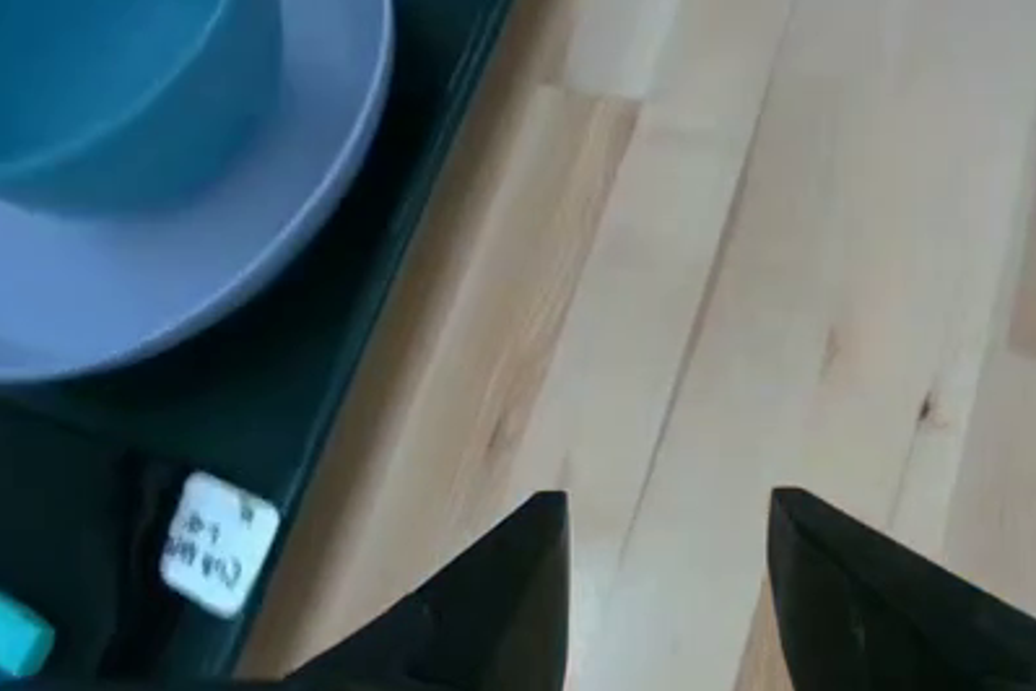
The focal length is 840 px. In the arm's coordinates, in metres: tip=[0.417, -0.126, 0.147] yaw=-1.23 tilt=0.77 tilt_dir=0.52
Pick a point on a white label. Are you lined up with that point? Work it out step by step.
White label: at (211, 544)
Spot straight below the gripper: (728, 647)
Offset right in the picture ≈ -0.169 m
Offset up in the picture ≈ 0.035 m
Picture right, in the arm's axes = (cos(yaw), sin(yaw)) = (cos(-1.23), sin(-1.23)) = (0.334, -0.942)
Picture up, in the arm's axes = (-sin(yaw), cos(yaw)) = (0.942, 0.334)
Move = offset right × picture right + offset up × picture up = -0.169 × (0.334, -0.942) + 0.035 × (0.942, 0.334) = (-0.023, 0.171) m
Target = tip + move = (0.417, -0.126) + (-0.023, 0.171) = (0.394, 0.045) m
Length of the move = √((-0.023)² + 0.171²) = 0.173 m
Lined up (within 0.02 m)? 0.173 ≥ 0.02, so no
